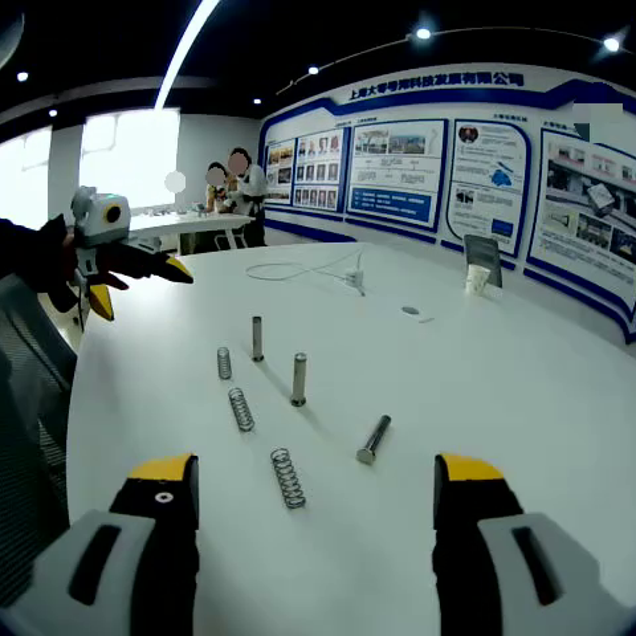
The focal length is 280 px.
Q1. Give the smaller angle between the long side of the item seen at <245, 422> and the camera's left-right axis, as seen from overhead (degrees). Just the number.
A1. 62

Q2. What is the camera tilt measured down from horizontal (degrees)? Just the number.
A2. 24

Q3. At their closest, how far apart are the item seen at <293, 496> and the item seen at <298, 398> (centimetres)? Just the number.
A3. 6.5

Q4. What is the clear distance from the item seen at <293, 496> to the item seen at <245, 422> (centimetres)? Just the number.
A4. 3.6

